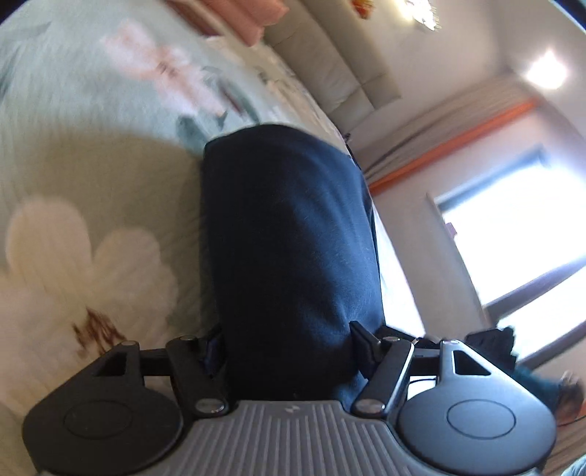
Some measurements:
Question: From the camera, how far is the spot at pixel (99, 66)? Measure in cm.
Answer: About 14.2 cm from the camera.

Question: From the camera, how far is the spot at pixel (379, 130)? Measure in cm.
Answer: About 214.0 cm from the camera.

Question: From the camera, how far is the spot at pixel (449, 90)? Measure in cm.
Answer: About 175.7 cm from the camera.

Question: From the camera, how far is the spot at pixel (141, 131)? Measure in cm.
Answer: About 17.0 cm from the camera.

